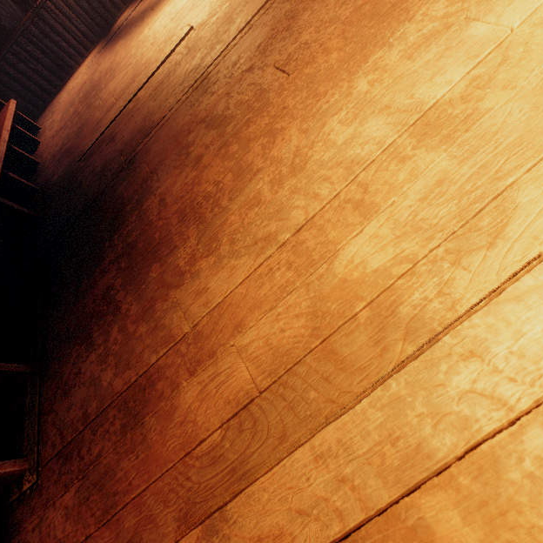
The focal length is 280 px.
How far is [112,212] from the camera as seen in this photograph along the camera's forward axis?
2362 millimetres

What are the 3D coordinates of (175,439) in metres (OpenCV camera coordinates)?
(-0.42, 0.74, 1.23)

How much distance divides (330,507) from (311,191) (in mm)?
1222

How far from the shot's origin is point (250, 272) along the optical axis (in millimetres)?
1362

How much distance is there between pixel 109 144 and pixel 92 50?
4017 millimetres

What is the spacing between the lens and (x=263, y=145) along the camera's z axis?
1.67 meters

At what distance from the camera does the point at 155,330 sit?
1556mm

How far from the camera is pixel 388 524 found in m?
0.78

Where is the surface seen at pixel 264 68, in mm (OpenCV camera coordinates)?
(-47, -1448, 1985)

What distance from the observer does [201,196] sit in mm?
1803

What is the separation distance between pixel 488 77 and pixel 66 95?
646 cm

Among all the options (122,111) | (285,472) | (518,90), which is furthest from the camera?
(122,111)

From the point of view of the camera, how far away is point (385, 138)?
1.25 meters

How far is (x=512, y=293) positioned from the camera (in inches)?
31.5

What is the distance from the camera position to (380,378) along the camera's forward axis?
0.91 metres

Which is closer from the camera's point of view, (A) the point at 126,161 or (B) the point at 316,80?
(B) the point at 316,80

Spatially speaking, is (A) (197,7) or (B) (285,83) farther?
(A) (197,7)

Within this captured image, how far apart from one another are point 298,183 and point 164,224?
100cm

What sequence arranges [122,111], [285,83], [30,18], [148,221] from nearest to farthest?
[285,83] → [148,221] → [122,111] → [30,18]

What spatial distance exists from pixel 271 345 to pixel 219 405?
338mm

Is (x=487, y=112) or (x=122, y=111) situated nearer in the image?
(x=487, y=112)

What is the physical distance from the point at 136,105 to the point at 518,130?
11.1ft

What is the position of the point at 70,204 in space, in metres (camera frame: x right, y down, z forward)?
(-2.09, -0.69, 2.92)
